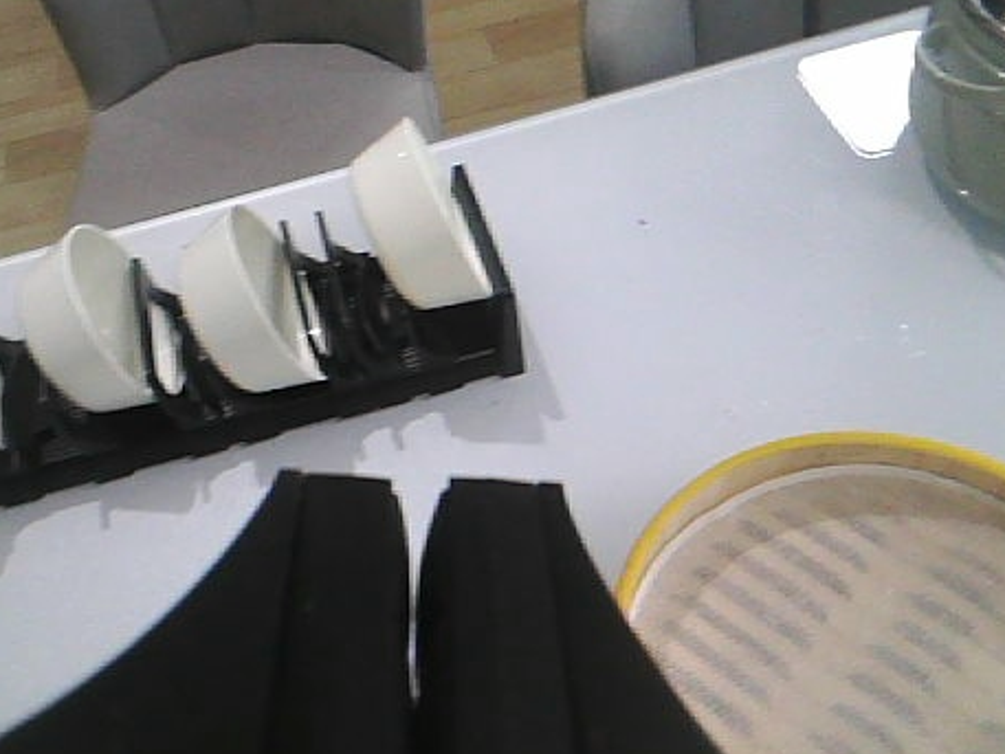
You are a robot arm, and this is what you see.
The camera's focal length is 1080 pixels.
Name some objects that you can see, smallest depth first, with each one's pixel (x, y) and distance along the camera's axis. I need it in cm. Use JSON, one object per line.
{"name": "white cup", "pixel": [421, 238], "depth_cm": 59.8}
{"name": "white cup", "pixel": [238, 295], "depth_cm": 60.2}
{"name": "white cup", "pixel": [75, 306], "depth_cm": 61.1}

